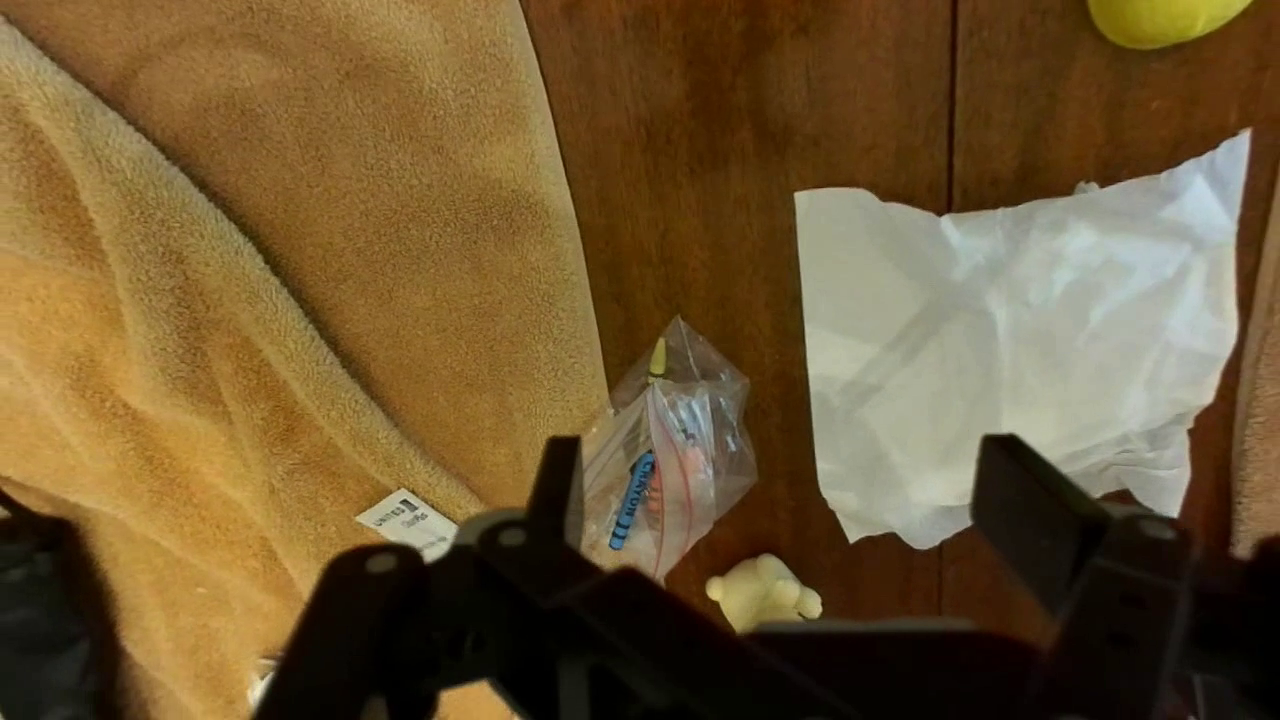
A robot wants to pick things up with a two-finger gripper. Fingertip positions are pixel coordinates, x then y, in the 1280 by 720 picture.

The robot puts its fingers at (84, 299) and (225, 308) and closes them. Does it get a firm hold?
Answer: Yes

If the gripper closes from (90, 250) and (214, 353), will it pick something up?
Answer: No

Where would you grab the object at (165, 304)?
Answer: [[108, 301], [206, 316]]

